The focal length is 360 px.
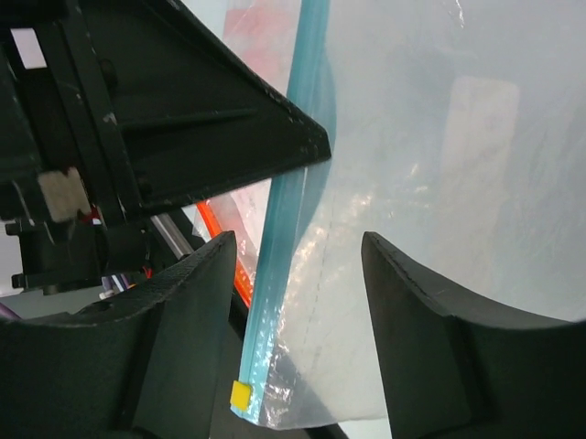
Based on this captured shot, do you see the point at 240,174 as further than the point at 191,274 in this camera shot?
Yes

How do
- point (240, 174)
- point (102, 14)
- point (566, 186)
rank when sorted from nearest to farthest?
1. point (102, 14)
2. point (240, 174)
3. point (566, 186)

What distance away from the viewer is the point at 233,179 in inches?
5.16

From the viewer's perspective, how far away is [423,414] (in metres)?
0.08

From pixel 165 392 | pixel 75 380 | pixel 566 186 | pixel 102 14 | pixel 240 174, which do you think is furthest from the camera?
pixel 566 186

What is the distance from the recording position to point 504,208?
0.26 m

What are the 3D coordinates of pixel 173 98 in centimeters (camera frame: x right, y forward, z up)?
(-4.1, 11.8, 4.1)

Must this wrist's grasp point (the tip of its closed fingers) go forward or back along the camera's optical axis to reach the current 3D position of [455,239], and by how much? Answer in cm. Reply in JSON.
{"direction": "forward", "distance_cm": 12.1}

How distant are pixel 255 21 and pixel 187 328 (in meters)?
0.36

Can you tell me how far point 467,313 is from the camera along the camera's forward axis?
7.7 centimetres

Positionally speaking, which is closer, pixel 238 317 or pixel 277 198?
pixel 277 198

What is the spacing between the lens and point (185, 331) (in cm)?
8.6

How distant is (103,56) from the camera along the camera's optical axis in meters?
0.10

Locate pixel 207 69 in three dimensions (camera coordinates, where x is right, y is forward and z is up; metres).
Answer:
(-0.031, 0.125, 0.053)

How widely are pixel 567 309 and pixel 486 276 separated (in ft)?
0.17

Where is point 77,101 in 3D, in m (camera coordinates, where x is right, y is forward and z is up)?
(-0.062, 0.099, 0.034)

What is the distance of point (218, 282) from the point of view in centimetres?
11.8

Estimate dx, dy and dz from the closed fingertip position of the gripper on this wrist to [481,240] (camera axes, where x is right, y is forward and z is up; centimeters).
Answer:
(13.7, 11.3, 0.3)

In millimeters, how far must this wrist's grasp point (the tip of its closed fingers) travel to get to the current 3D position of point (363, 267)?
29

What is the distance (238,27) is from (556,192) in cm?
33.2

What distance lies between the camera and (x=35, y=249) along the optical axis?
0.34 metres

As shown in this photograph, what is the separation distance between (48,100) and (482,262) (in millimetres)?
270

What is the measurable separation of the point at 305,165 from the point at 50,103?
9.2 cm

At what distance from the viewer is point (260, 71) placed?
1.181ft

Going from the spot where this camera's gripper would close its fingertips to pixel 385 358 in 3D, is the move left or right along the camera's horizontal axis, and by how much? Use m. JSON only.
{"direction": "right", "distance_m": 0.028}

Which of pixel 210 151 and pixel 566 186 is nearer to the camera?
pixel 210 151

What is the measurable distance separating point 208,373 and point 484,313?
0.08 meters
